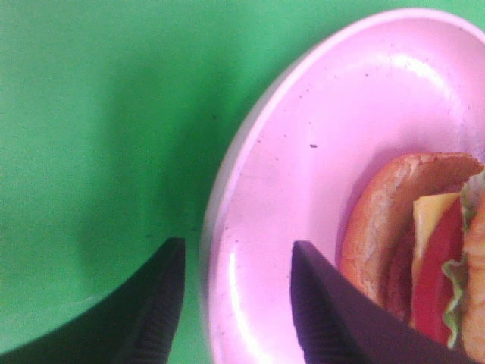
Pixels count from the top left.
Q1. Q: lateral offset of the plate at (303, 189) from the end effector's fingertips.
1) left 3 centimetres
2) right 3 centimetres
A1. 2

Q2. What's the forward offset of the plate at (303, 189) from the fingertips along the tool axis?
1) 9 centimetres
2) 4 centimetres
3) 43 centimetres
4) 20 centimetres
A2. 2

